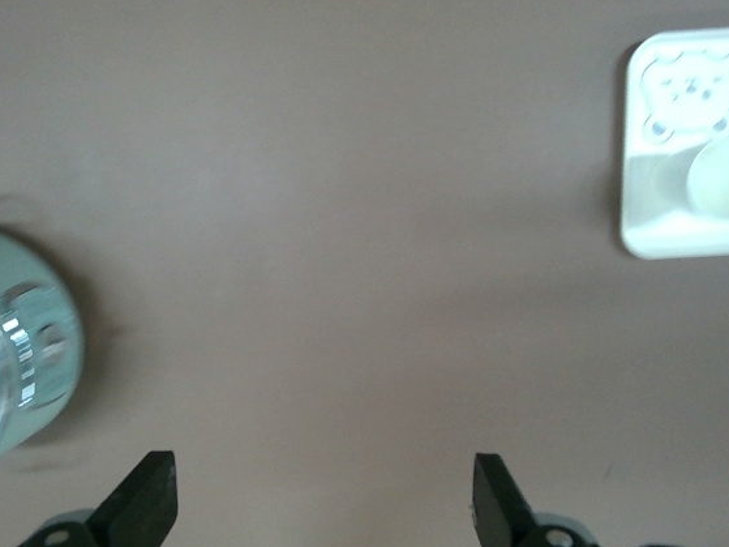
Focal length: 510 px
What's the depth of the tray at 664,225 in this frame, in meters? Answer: 0.54 meters
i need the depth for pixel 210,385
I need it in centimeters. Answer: 58 centimeters
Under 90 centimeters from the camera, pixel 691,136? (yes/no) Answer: Yes
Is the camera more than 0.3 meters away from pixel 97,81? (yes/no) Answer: Yes
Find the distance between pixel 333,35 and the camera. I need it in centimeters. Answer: 52 centimeters
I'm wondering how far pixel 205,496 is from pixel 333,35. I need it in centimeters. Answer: 54 centimeters
